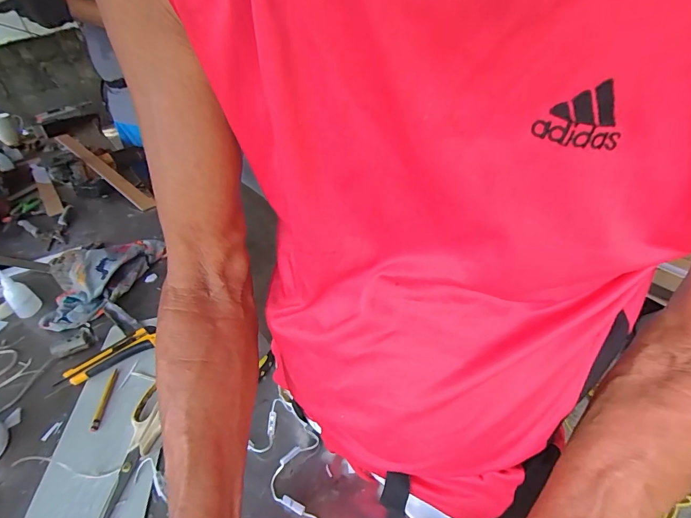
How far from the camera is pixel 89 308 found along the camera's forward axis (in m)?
0.673

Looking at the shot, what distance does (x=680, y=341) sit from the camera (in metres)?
0.267

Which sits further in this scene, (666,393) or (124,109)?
(124,109)

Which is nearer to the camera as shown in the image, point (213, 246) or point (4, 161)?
point (213, 246)

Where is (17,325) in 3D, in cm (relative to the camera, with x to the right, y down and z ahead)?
(-60.0, 12.3, 69.2)

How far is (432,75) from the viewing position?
159mm

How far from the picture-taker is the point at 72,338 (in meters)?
0.606

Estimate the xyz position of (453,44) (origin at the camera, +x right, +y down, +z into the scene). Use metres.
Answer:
(0.041, -0.080, 0.150)

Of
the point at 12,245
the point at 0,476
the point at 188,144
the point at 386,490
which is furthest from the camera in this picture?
the point at 12,245

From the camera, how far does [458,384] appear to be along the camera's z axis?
253mm

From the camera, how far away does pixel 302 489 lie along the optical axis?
1.316 feet

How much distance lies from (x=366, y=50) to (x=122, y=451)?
527 mm

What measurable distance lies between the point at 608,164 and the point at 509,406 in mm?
173

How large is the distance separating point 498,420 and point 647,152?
19.2 cm

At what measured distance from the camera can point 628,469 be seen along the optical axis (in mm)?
256

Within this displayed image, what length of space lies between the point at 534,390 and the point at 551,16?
223 mm

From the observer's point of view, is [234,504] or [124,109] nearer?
[234,504]

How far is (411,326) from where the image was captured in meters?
0.257

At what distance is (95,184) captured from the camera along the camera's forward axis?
113.9 centimetres

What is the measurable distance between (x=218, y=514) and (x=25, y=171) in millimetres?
1543

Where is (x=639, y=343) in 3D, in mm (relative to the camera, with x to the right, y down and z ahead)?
(224, 65, 296)

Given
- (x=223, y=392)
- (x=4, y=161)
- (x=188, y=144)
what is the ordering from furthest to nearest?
(x=4, y=161)
(x=223, y=392)
(x=188, y=144)

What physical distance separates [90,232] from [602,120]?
108.9 centimetres
